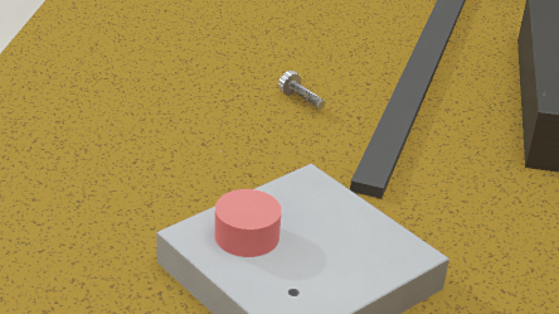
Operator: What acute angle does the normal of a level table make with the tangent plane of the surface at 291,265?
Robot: 90°
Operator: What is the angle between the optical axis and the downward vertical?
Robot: 56°
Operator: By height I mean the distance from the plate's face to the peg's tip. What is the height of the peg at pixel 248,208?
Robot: 13 mm
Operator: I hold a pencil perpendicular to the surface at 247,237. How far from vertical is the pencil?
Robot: 90°
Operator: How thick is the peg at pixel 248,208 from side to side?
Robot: 25 mm
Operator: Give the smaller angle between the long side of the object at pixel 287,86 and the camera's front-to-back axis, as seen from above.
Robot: 39°
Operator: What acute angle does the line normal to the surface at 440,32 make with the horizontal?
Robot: 89°
